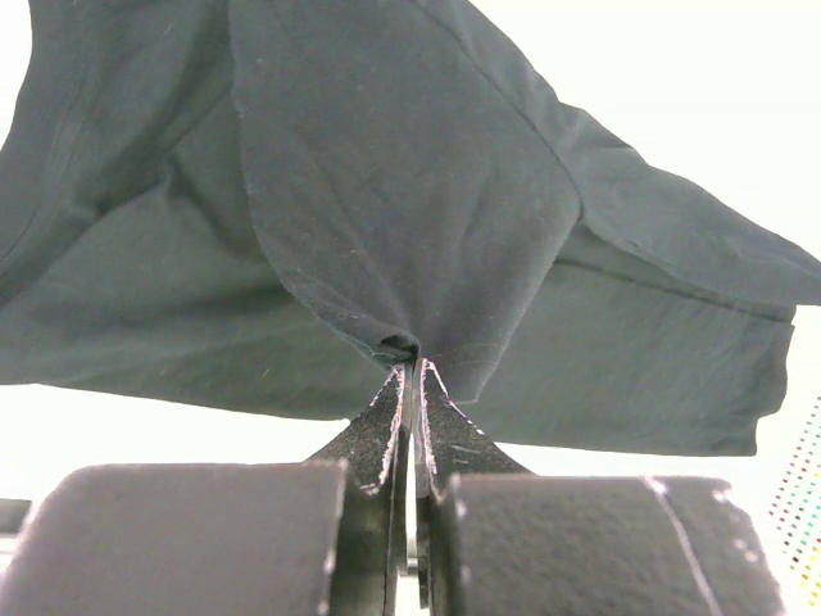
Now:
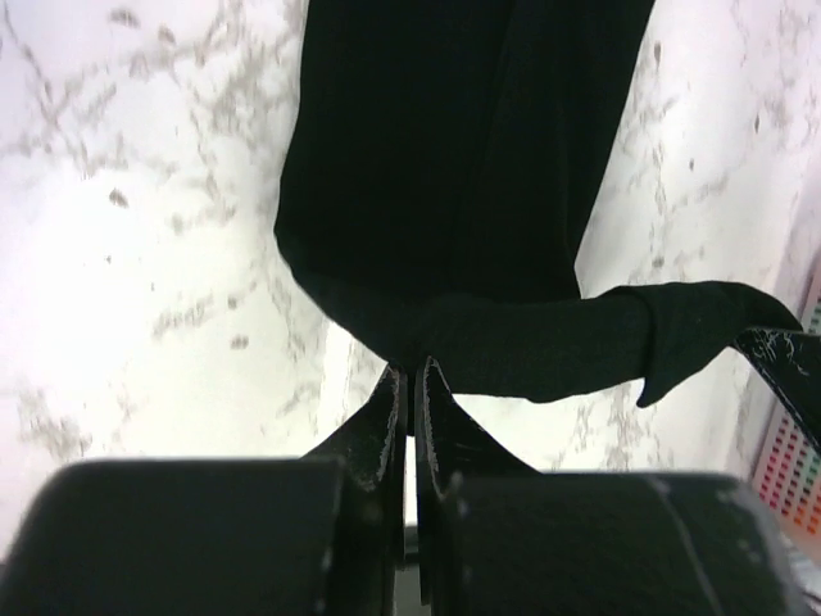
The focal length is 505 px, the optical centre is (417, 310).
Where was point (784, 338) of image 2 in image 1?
moved
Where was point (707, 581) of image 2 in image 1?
on the gripper
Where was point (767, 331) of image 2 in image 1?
moved
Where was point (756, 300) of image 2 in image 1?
moved
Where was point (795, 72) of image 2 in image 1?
out of view
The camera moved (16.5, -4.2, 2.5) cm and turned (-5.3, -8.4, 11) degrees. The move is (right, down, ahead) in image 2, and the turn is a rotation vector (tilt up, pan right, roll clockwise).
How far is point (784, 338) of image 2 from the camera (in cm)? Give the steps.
In image 1: it moved, so can't triangulate
Depth by eye ≈ 24.2 cm
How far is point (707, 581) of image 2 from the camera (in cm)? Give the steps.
In image 1: it moves with the camera, so can't triangulate
Depth by eye ≈ 3.0 cm
